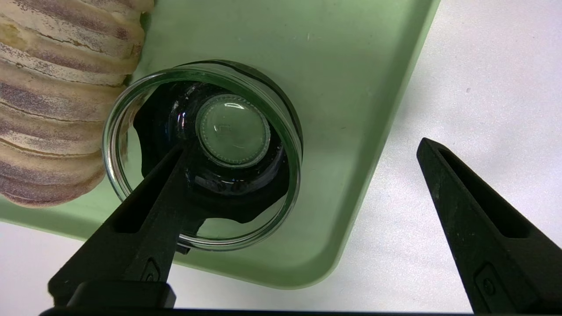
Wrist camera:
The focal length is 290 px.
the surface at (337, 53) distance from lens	5.2 inches.
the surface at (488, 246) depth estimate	2.9 inches.
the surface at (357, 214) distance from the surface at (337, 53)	3.3 inches.
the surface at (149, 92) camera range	4.2 inches.
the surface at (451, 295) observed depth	7.2 inches.
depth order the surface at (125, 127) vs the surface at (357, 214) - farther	The surface at (357, 214).
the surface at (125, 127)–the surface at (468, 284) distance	5.0 inches.
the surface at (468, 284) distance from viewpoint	3.3 inches.
